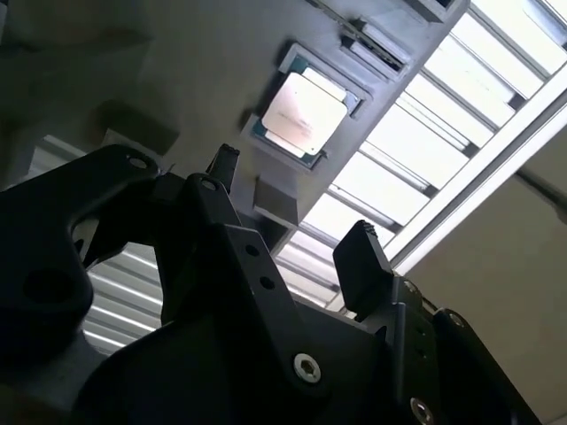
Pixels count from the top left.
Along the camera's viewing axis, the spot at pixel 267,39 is 20 cm out.
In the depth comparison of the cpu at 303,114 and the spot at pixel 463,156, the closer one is the cpu at 303,114.
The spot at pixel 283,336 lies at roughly 7 cm from the camera.
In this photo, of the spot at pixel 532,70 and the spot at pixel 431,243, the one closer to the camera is the spot at pixel 532,70.
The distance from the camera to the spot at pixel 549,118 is 24 cm.
